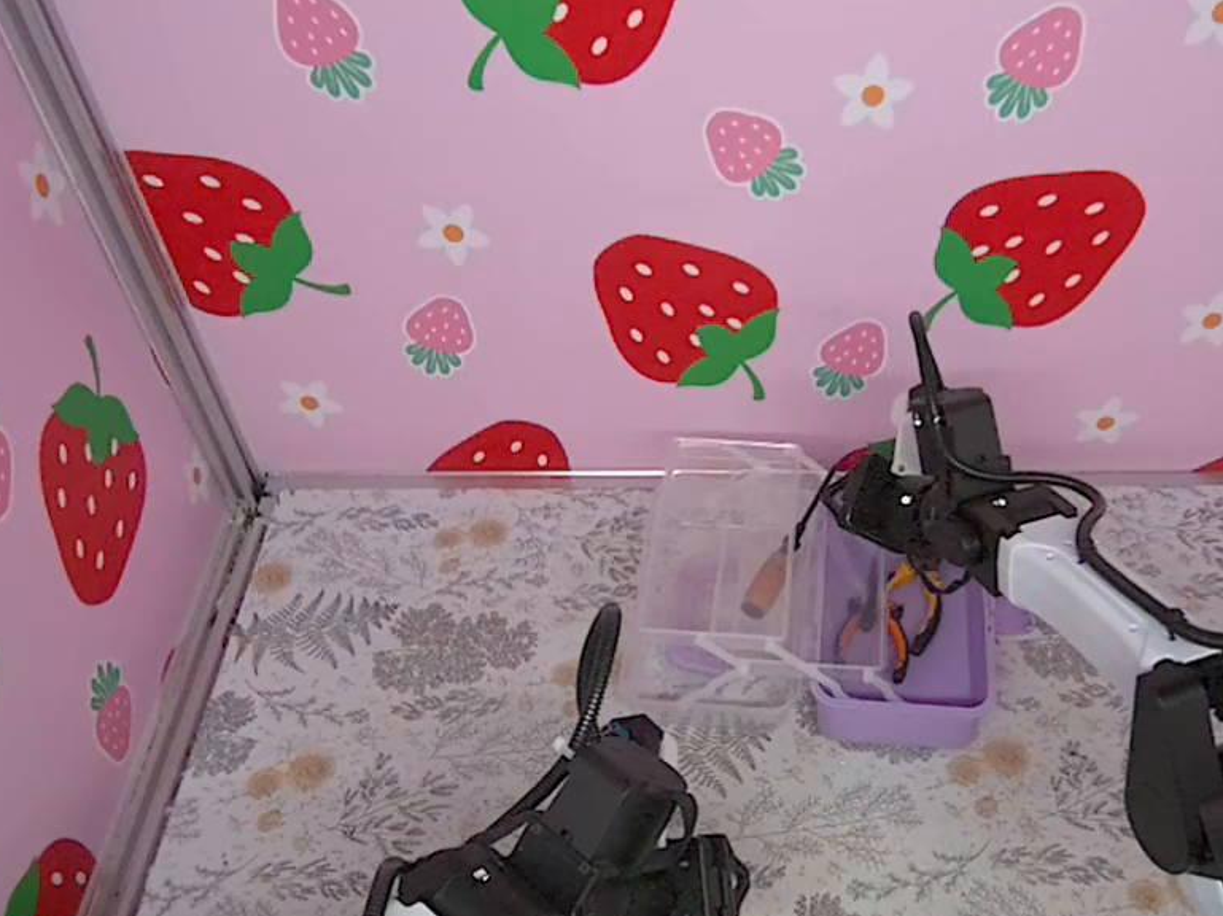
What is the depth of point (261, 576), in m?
1.169
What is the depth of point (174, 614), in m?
1.175
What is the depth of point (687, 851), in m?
0.734
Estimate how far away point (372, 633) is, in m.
1.120
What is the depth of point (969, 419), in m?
0.873
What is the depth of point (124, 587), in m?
1.050
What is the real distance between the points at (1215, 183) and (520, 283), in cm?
63.6
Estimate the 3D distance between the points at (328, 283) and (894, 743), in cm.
68.2
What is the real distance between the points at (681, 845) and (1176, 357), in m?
0.751
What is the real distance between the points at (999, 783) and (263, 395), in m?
0.822
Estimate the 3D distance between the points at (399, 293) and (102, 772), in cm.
51.1
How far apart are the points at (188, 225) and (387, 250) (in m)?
0.171
